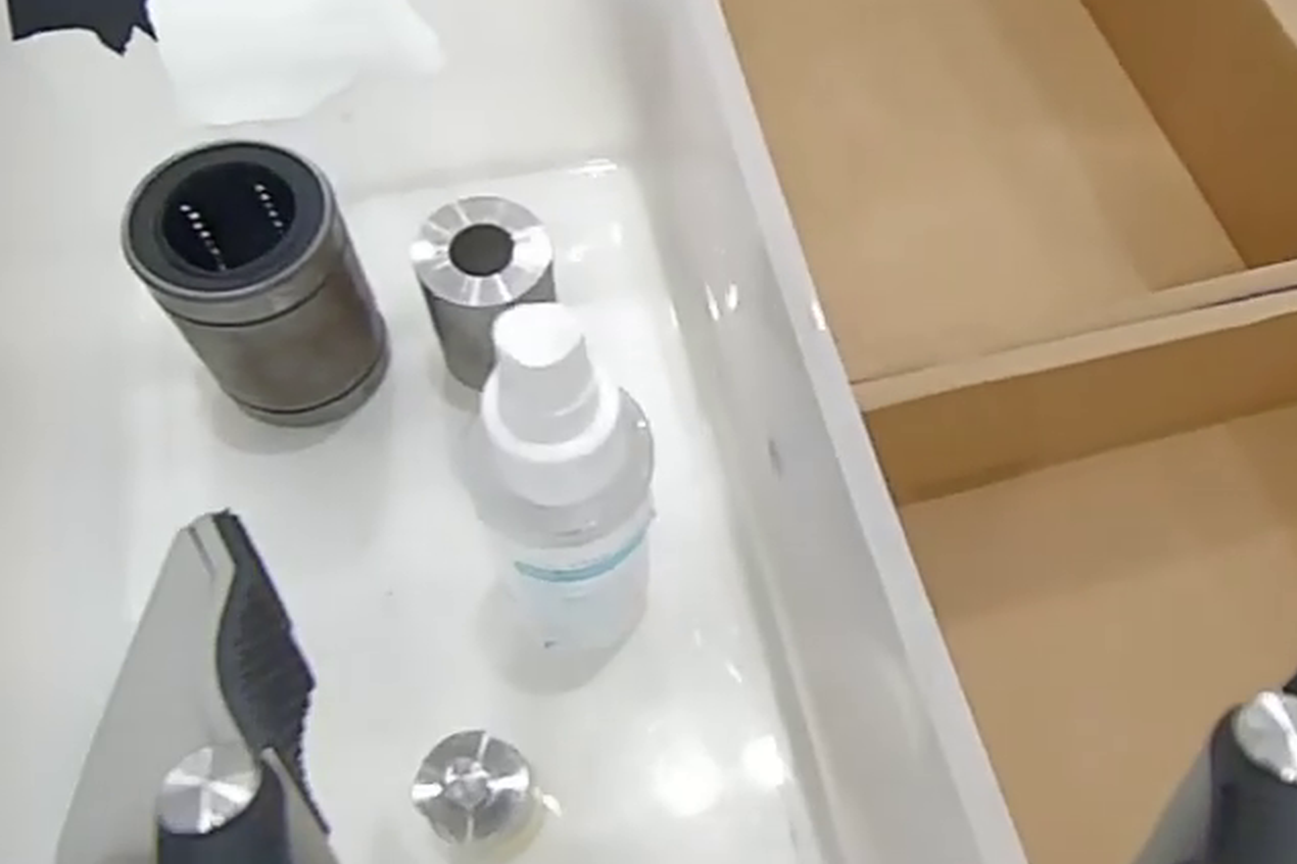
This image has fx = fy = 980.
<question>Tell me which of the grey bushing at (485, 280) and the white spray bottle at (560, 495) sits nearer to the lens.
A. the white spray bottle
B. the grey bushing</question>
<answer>A</answer>
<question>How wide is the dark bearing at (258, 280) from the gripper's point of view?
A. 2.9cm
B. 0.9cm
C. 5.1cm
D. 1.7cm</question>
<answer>C</answer>
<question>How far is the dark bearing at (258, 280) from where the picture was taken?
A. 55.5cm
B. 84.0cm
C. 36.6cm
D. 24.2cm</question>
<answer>D</answer>
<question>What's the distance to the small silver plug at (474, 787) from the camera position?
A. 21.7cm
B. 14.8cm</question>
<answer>A</answer>
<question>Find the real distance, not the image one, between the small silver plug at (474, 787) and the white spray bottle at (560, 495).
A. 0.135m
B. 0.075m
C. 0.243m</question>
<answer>B</answer>
